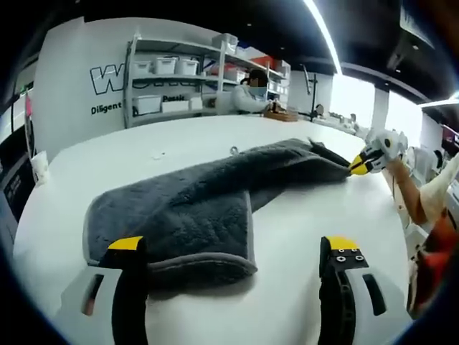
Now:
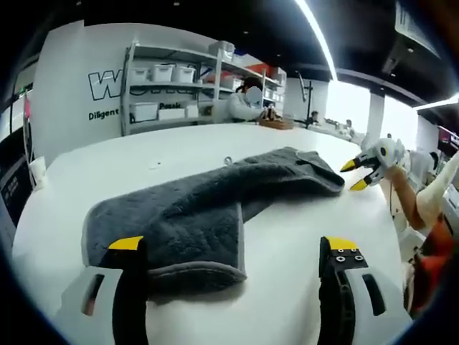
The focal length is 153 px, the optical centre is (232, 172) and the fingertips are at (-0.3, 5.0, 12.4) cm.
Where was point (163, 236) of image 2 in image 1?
[169, 226]
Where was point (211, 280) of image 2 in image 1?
[221, 273]
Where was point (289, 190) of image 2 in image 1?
[297, 179]
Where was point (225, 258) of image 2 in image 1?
[234, 249]
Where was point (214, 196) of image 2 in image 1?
[221, 184]
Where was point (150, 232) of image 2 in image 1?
[154, 223]
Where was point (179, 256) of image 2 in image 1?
[184, 248]
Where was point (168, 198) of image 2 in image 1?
[173, 188]
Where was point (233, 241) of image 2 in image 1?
[242, 231]
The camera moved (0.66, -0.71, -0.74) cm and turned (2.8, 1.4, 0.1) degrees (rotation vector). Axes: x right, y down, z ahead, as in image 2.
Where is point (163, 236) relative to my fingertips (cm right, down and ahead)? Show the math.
Same point in image 1: (169, 226)
Lens distortion: too large to triangulate
Depth by eye ≈ 15.1 cm
Right of the camera ≈ -7.9 cm
Down from the camera ≈ 7.3 cm
From the fingertips = (right, down, depth) − fingertips = (-7.9, 7.3, 15.1) − (-0.3, 5.0, 12.4) = (-7.6, 2.3, 2.7) cm
Between the fingers? no
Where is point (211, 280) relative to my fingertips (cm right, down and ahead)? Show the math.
Same point in image 1: (221, 273)
Lens distortion: too large to triangulate
Depth by eye ≈ 11.1 cm
Right of the camera ≈ -1.9 cm
Down from the camera ≈ 9.7 cm
From the fingertips = (right, down, depth) − fingertips = (-1.9, 9.7, 11.1) − (-0.3, 5.0, 12.4) = (-1.6, 4.7, -1.3) cm
Between the fingers? no
